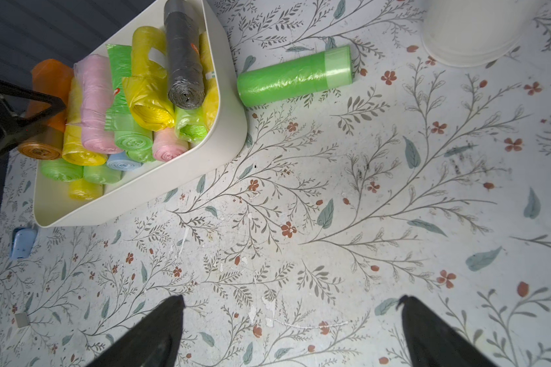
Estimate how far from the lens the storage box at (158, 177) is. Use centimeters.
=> 27.6
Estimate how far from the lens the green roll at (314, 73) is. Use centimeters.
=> 25.9
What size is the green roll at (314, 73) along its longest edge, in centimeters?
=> 14.4
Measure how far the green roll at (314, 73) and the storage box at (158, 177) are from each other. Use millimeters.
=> 224
